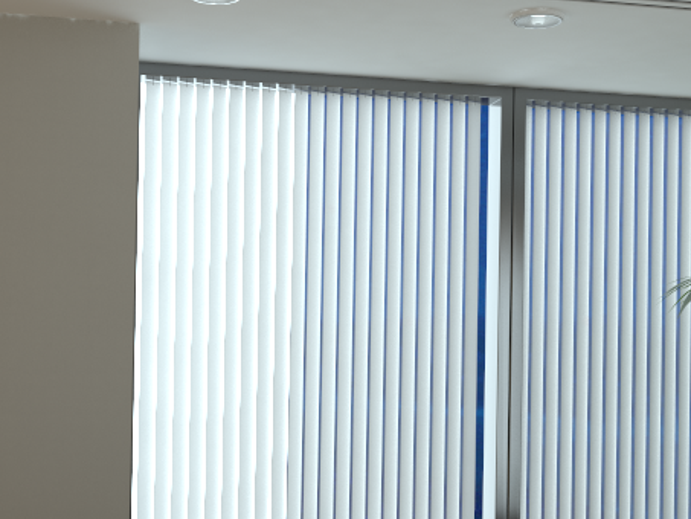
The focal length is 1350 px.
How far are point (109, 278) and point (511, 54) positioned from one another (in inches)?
83.1

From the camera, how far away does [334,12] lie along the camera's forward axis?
5.63 meters

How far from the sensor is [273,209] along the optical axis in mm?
6662

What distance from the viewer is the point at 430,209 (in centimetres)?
685

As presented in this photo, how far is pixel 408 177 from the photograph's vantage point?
6.82 m

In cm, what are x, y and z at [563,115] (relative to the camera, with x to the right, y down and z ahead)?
(113, -74, 711)

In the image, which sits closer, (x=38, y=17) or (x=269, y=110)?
(x=38, y=17)

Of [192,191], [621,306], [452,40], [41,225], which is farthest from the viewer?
[621,306]

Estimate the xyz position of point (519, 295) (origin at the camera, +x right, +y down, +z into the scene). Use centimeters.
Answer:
(87, 18, 679)

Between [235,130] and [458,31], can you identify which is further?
[235,130]

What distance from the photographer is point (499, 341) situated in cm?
675

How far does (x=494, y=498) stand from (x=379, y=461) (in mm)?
606

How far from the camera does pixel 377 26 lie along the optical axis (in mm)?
5830

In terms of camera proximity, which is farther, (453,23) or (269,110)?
(269,110)

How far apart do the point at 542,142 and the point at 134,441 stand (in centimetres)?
257

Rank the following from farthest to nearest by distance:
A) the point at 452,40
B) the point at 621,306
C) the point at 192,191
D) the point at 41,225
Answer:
the point at 621,306 → the point at 192,191 → the point at 452,40 → the point at 41,225

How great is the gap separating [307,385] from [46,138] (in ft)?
5.94

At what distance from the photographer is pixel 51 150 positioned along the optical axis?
18.6 feet

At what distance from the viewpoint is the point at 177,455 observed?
21.0 feet

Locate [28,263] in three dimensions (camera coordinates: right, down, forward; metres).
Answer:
(-1.33, 0.02, 5.59)

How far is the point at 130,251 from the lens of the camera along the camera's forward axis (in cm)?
570

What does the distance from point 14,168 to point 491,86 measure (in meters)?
2.50

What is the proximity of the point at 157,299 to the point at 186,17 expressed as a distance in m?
1.46
